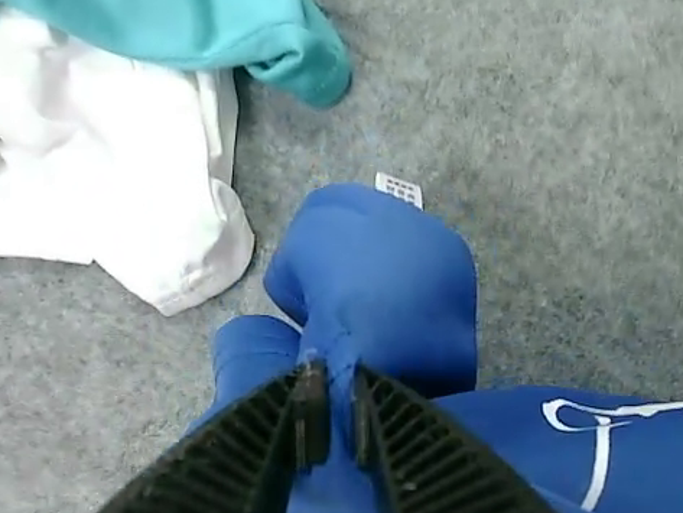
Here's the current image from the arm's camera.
the point at column 59, row 490 vs the point at column 110, row 26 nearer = point at column 110, row 26
the point at column 103, row 135 distance to camera (mm) = 235
sensor-to-point at column 651, row 191 distance (mm) = 251
